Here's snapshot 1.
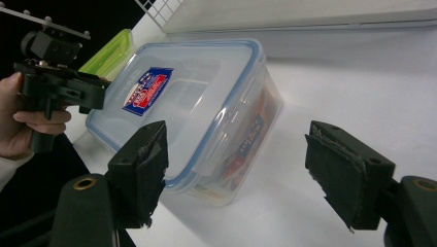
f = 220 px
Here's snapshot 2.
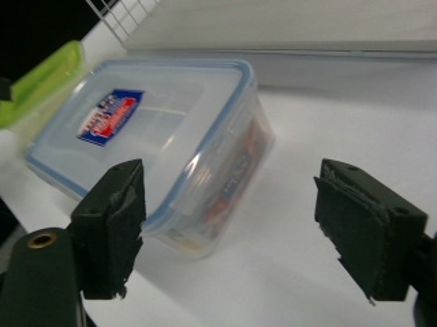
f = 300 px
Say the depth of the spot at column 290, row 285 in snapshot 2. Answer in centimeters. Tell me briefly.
Roughly 16.8 cm.

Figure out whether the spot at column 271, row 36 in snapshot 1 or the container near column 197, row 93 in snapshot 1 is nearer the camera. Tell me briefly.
Pretty sure it's the container near column 197, row 93 in snapshot 1.

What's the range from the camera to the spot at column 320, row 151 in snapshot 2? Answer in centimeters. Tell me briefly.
Approximately 20.7 cm.

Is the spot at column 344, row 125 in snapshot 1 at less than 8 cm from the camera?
No.

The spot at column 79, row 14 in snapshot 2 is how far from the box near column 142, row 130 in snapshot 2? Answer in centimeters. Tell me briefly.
Straight line: 107.6 cm.

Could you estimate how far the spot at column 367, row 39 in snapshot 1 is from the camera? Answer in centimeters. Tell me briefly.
It's roughly 19.2 cm from the lens.

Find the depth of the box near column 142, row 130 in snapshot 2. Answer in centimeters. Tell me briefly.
Roughly 18.8 cm.

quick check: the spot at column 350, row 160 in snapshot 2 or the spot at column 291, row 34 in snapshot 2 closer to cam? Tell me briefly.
The spot at column 350, row 160 in snapshot 2 is nearer.

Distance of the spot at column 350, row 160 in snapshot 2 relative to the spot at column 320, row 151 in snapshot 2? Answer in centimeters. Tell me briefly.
Around 2.0 cm, point to point.

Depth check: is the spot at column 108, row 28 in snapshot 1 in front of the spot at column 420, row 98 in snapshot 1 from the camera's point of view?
No.

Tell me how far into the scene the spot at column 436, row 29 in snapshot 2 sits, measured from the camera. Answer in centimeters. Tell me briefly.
Close to 20.3 cm.

